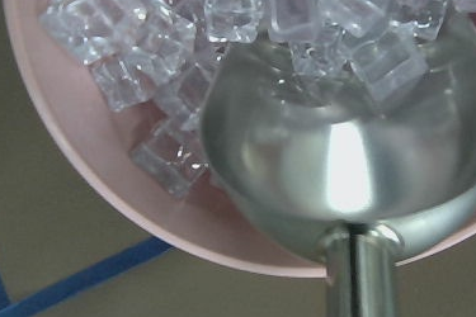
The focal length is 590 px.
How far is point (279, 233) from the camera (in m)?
0.163
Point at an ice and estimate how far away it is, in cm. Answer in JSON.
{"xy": [171, 155], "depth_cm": 22.3}
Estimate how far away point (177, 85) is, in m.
0.222
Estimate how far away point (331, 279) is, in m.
0.146
